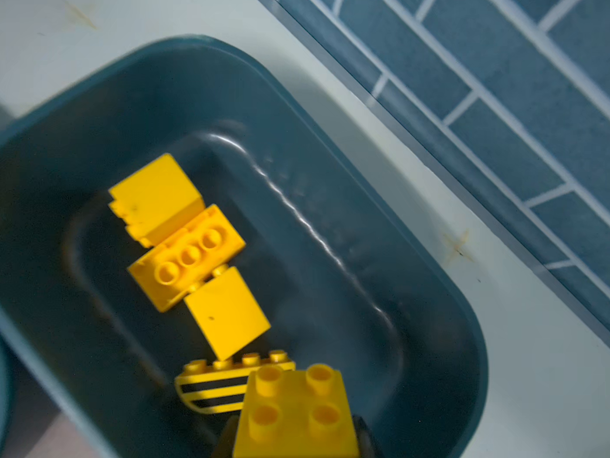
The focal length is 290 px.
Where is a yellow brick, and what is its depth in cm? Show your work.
Location: (293, 439)
Edges: (236, 439), (356, 439)
Apparent size = 356 - 236 = 120 px
Physical size ≈ 2.8 cm
Distance from the camera = focal length * physical size / apparent size = 290 * 2.8 / 120 = 6.8 cm
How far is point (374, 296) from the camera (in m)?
0.212
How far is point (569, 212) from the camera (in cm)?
22.4
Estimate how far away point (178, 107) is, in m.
0.184
